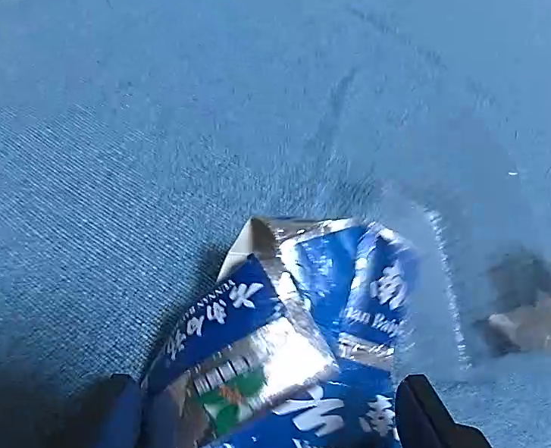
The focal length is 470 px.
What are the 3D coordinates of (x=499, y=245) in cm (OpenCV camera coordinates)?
(9.3, 0.7, 17.8)

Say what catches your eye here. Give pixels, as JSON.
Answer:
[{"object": "clear plastic film", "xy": [426, 258]}]

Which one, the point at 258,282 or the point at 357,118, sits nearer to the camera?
the point at 258,282

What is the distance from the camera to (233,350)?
106 millimetres

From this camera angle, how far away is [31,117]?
0.529 ft

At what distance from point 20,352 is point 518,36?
0.355m

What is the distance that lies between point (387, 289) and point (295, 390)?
0.141 feet

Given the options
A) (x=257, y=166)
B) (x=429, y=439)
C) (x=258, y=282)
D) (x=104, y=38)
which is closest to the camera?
(x=429, y=439)

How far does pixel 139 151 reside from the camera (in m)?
0.163

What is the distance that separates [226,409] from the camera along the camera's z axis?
9.9 centimetres

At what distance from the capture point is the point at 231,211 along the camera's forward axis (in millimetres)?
158

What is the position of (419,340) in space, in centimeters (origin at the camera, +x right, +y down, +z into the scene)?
(4.8, 3.8, 14.7)

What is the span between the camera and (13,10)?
0.195 metres

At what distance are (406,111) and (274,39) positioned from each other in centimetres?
7.2

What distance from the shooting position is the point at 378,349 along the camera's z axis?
0.119 m

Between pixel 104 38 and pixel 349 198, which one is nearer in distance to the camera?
pixel 349 198

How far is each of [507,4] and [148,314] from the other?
1.192 feet

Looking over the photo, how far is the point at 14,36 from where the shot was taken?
18.5 cm
